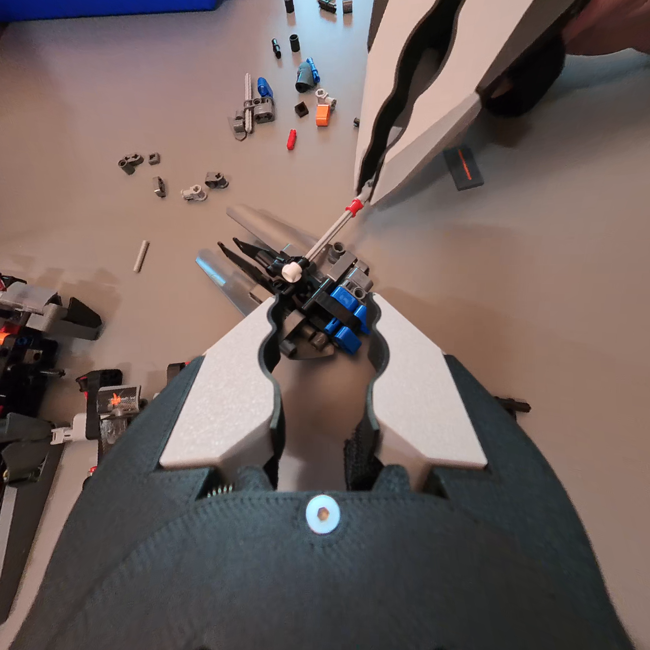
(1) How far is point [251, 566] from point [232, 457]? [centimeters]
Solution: 2.4 cm
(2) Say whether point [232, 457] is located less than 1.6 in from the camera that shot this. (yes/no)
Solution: No
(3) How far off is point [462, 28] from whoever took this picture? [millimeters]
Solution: 113 mm
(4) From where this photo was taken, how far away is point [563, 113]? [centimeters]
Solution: 18.3 cm
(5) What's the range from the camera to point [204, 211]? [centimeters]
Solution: 19.8 cm
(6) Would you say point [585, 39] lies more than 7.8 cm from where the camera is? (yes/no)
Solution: Yes
